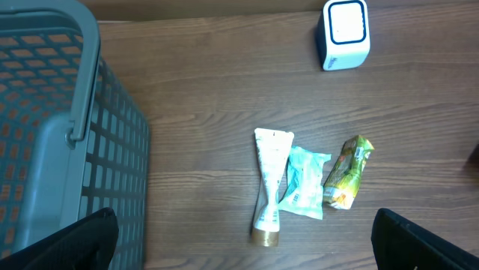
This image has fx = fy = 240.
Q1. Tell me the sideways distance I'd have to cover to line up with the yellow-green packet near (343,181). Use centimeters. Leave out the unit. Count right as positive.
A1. 17.9

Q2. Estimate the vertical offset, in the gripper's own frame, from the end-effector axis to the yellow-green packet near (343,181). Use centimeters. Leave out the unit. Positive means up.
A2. -18.5

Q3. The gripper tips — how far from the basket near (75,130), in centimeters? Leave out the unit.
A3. 20.3

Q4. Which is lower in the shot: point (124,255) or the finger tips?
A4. point (124,255)

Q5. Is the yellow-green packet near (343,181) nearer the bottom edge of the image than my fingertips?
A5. no

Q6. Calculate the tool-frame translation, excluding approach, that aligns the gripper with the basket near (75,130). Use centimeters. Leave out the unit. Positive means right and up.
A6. [-15.3, -2.2]

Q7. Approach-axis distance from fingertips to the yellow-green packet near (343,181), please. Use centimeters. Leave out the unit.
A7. 27.5

